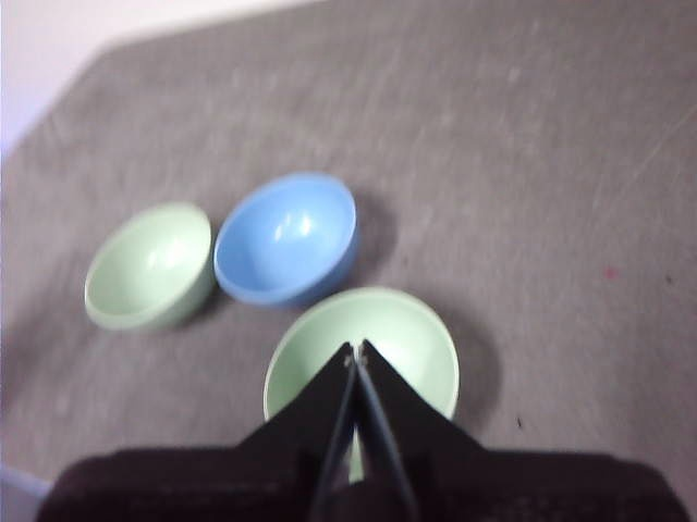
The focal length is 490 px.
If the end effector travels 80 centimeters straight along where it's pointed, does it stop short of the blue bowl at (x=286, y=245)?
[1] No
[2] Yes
1
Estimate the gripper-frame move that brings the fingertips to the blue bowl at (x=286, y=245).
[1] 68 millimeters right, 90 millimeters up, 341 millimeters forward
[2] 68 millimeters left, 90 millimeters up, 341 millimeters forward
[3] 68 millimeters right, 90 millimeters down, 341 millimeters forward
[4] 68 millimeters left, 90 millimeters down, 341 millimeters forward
4
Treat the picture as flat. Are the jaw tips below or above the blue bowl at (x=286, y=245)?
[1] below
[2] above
1
